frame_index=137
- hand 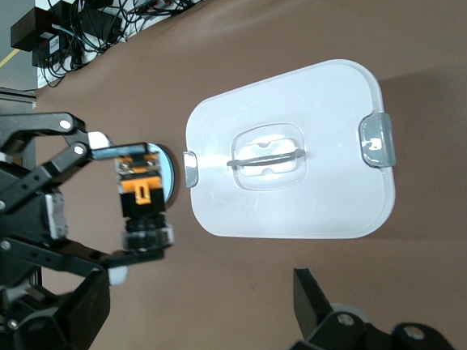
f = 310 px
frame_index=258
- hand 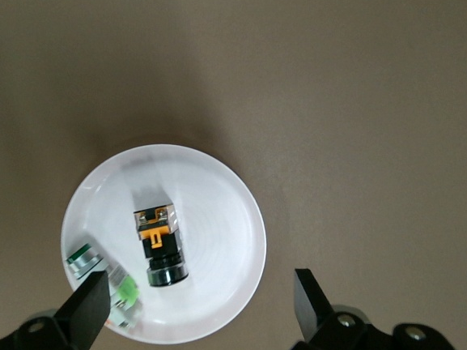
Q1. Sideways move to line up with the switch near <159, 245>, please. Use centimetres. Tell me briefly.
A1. Close to 4.0 centimetres left.

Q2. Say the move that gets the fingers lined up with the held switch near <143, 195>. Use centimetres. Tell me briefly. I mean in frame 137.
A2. 4.2 centimetres left and 3.0 centimetres up, then it's aligned.

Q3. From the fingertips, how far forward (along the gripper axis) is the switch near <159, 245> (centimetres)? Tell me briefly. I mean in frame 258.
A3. Close to 9.0 centimetres.

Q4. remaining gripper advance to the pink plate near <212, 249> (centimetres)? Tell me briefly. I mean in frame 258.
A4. 12.3 centimetres or so.

